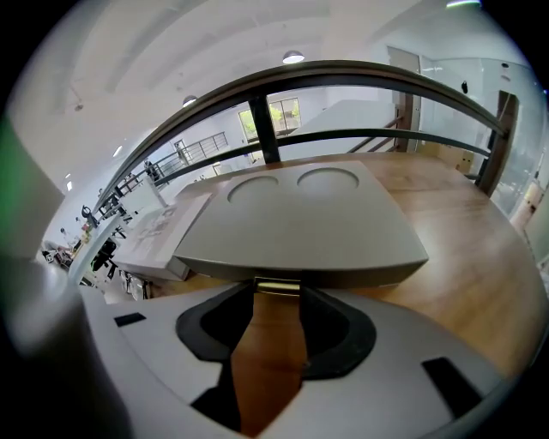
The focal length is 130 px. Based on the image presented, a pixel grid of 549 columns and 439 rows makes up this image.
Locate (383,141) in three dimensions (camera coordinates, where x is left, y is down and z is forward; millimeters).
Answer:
(-1651, -1173, 1422)

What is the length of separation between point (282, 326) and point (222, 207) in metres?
0.159

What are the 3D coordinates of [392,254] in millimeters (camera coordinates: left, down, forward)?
(-86, 25, 73)

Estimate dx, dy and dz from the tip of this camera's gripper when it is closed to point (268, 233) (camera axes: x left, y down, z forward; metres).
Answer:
(-0.001, -0.040, 0.012)

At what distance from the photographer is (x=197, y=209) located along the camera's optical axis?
0.711ft

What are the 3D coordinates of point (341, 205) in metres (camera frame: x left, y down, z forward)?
(-0.068, -0.014, 0.120)

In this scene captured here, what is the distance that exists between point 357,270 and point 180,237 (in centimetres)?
21.8

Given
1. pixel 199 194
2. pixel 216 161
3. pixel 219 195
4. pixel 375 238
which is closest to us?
pixel 375 238

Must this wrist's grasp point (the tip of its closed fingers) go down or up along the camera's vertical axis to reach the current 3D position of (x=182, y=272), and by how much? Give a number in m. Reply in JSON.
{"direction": "down", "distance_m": 0.023}

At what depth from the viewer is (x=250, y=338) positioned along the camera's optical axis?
0.099 m

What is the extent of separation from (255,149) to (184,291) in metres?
0.484

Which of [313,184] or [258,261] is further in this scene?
[313,184]

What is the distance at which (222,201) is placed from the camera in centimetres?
18.3

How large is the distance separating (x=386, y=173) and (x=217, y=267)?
1.201 ft

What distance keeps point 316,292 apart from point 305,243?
0.137 ft

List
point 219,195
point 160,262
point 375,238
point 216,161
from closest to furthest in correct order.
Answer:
1. point 375,238
2. point 160,262
3. point 219,195
4. point 216,161

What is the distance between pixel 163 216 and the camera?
0.246 metres

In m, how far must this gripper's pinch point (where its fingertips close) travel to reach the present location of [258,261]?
0.017

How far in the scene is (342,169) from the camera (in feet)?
0.523

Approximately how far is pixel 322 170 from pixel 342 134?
0.347 metres

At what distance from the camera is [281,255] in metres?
0.099

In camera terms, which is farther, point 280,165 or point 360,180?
point 280,165

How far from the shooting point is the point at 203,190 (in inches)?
15.81

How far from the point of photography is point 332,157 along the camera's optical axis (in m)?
0.347

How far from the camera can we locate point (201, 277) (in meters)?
0.158

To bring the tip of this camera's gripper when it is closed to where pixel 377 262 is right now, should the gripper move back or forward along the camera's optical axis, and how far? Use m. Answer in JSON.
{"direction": "back", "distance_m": 0.033}
